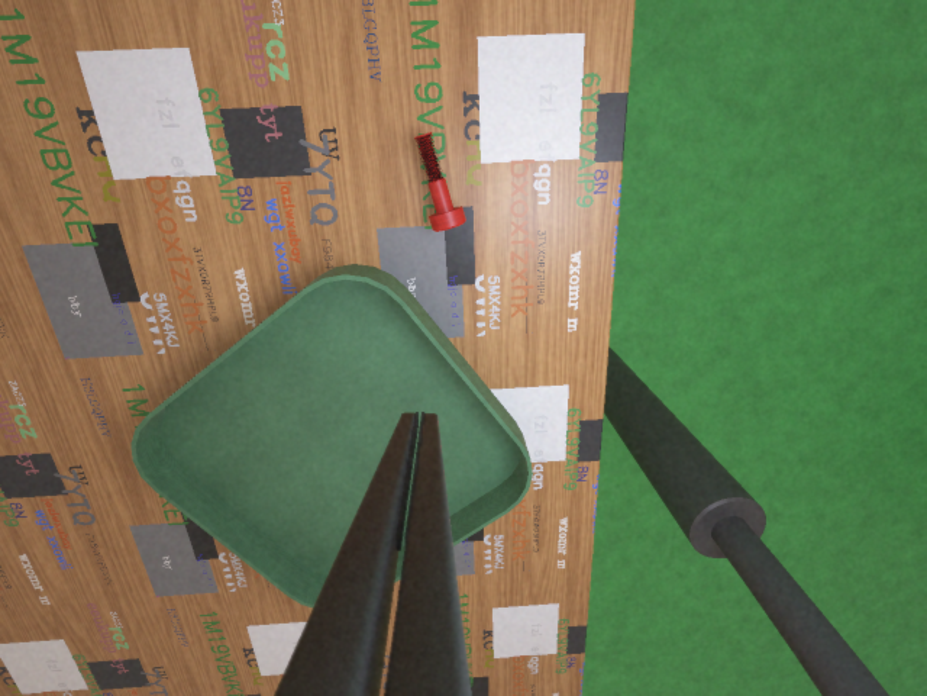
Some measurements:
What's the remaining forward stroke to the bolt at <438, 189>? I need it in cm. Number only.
29.9
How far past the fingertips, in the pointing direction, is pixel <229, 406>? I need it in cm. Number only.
27.8
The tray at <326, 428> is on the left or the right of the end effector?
left
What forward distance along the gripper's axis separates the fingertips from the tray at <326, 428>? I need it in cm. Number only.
27.9
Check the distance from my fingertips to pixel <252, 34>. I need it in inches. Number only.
15.0
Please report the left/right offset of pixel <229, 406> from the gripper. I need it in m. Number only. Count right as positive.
-0.226
